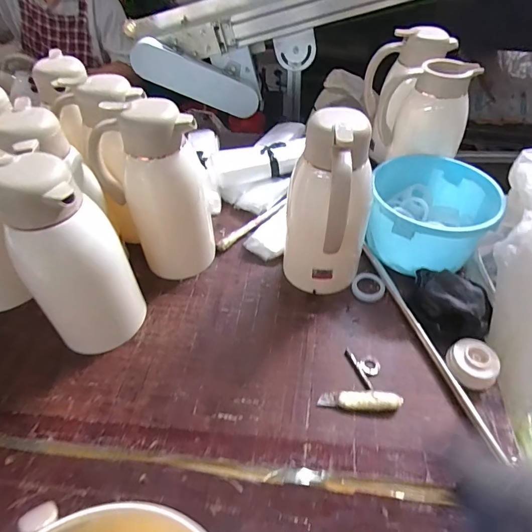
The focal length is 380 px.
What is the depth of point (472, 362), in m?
0.53
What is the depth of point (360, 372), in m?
0.56
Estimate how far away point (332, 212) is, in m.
0.52
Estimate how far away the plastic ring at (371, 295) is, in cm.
66.5
